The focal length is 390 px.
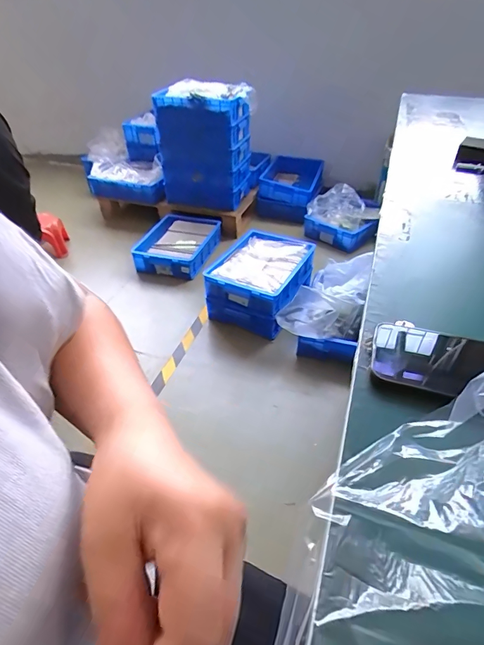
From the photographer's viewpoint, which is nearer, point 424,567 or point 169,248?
point 424,567

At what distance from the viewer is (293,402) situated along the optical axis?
4.202 feet

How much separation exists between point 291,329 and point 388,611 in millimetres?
1139

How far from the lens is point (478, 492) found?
0.210 m

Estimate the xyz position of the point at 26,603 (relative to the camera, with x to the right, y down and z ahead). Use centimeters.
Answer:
(-8.9, 11.6, 16.1)

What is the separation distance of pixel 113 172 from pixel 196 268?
0.968 m

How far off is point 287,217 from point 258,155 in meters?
0.573

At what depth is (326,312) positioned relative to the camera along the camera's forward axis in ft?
4.346

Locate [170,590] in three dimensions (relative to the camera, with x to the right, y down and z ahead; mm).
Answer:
(-27, 100, 146)

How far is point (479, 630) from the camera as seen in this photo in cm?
19.7

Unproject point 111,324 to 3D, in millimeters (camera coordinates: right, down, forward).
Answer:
(-116, 1, 347)

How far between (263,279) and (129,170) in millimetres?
1360

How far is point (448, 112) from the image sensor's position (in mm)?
926

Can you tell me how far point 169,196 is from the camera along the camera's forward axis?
7.409 ft

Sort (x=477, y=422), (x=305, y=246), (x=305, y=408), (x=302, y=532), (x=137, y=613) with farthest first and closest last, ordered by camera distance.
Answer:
1. (x=305, y=246)
2. (x=305, y=408)
3. (x=302, y=532)
4. (x=477, y=422)
5. (x=137, y=613)

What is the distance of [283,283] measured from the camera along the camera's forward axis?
141.6cm

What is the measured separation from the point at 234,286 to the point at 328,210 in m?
0.780

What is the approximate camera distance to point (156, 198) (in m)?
2.241

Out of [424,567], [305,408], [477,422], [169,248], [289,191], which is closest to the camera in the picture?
[424,567]

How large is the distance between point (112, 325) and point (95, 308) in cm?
2.3

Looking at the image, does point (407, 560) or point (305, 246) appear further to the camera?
point (305, 246)

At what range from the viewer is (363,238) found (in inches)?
71.13
